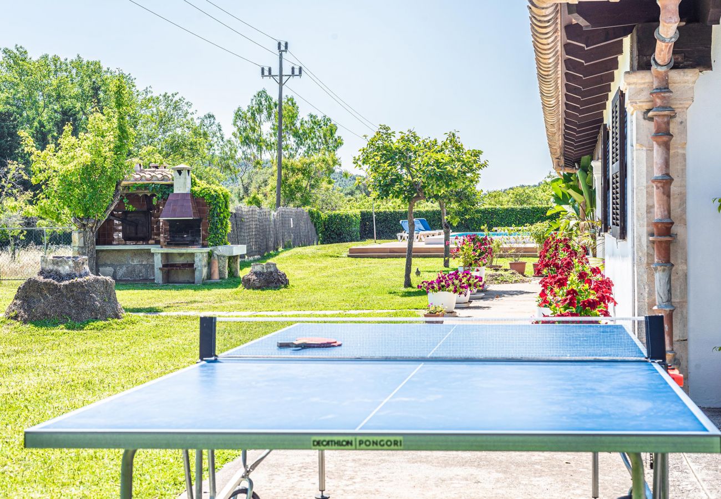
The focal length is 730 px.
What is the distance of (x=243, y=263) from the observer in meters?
26.1

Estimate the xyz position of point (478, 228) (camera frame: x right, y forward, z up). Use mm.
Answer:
(6746, 41406, 1185)

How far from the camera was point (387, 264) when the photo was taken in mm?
25344

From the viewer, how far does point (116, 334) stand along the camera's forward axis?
11.4 m

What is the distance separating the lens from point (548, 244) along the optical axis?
11766mm

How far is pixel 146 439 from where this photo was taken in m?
2.45

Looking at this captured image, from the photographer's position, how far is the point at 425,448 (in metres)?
2.32

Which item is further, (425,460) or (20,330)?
(20,330)

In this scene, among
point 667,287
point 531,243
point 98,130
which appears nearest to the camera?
point 667,287

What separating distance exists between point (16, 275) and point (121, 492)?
21424 millimetres

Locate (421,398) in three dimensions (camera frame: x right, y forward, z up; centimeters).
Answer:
(25, 305, -63)

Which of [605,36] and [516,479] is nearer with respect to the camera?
[516,479]

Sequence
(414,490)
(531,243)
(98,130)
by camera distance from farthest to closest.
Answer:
(531,243)
(98,130)
(414,490)

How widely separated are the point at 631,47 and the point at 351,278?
1526 cm

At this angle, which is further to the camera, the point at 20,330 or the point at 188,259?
the point at 188,259

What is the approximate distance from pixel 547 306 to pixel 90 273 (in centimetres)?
855

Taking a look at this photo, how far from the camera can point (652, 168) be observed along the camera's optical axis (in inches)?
232

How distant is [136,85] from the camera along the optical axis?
169ft

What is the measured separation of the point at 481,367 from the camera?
3.94 metres

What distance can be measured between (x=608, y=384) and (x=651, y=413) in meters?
0.66

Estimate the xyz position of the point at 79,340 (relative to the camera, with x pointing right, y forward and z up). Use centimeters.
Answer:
(-422, 1091, -136)

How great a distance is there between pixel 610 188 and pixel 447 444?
7.16 metres

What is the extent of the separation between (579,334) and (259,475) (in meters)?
2.37
